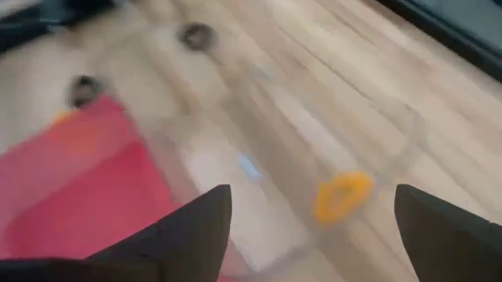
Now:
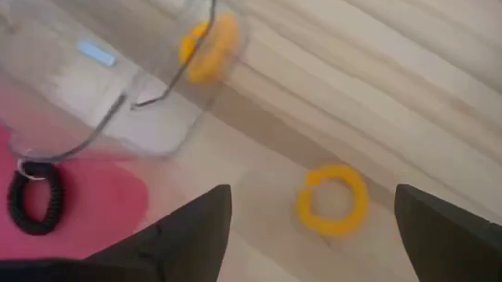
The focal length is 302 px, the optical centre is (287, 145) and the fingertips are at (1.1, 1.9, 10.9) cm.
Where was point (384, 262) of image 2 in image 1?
out of view
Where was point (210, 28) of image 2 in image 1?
[347, 184]
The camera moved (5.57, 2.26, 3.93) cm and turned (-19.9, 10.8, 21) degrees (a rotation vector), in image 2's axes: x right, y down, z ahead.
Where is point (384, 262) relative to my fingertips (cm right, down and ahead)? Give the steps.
Same point in image 1: out of view, so can't triangulate
Depth ≈ 22.7 cm
Right of the camera = (x - centre x) × depth / focal length = (384 - 287) × 22.7 / 302 = 7.3 cm
Down from the camera = (y - centre y) × depth / focal length = (262 - 145) × 22.7 / 302 = 8.8 cm
Offset = (right, down, depth) - fingertips = (7.3, 8.8, 22.7) - (1.1, 1.9, 10.9) = (6.2, 6.9, 11.8) cm
Would the fingertips close on that exact spot? no
